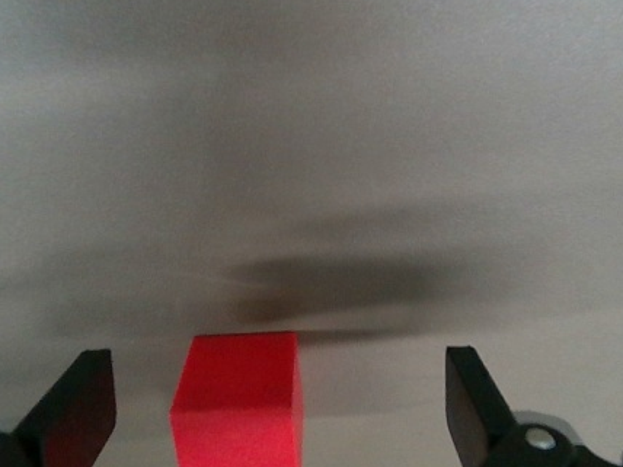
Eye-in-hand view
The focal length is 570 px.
I need to move sideways to line up with the red cube at [235, 418], and the move is 1.3 centimetres left.
In tool coordinates, the vertical delta from the gripper's pointing axis to the red cube at [235, 418] is 1.5 centimetres down.
Relative to the camera, the red cube at [235, 418] sits at a depth of 15.8 centimetres.
